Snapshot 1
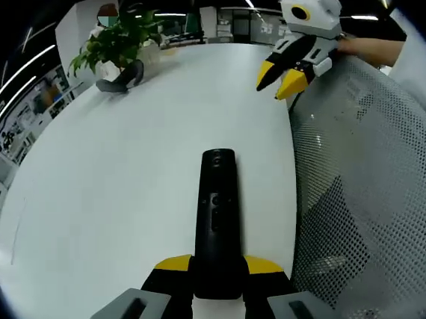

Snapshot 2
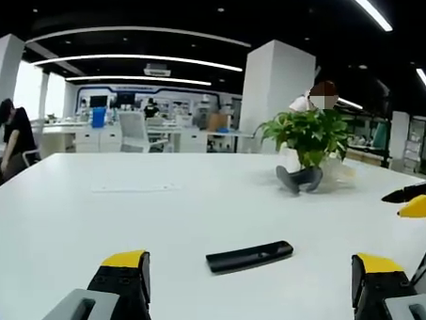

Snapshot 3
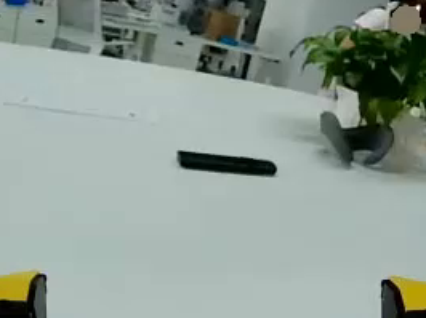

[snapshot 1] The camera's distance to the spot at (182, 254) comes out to twelve centimetres.
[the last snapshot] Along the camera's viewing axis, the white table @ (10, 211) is twenty-eight centimetres out.
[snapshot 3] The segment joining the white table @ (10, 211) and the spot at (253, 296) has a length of twenty-three centimetres.
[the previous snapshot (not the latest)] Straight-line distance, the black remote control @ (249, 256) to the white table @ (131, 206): thirty-two centimetres.
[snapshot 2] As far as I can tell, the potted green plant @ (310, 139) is sixty-three centimetres from the camera.
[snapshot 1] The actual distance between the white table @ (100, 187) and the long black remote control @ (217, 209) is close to seventeen centimetres.
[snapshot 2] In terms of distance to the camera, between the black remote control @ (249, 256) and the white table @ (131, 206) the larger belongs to the white table.
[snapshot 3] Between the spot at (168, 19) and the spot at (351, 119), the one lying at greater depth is the spot at (168, 19).
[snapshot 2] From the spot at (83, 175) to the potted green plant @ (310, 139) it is eighty-five centimetres.
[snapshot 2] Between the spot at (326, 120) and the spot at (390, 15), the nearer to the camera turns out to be the spot at (326, 120).
